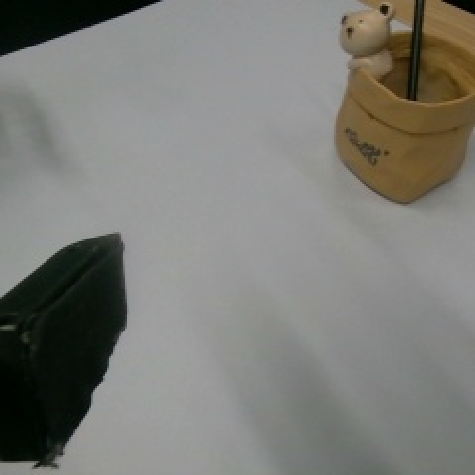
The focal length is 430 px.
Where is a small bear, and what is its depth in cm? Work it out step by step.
Pixel: (365, 32)
Edges: (341, 38), (388, 40)
Apparent size = √((388 − 341)² + (40 − 38)²) = 47 px
Physical size ≈ 2.6 cm
Depth = focal length × physical size ÷ apparent size = 430 × 2.6 ÷ 47 = 23.8 cm
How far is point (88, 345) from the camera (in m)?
0.072
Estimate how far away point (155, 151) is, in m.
0.335
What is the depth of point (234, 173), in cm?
31.3
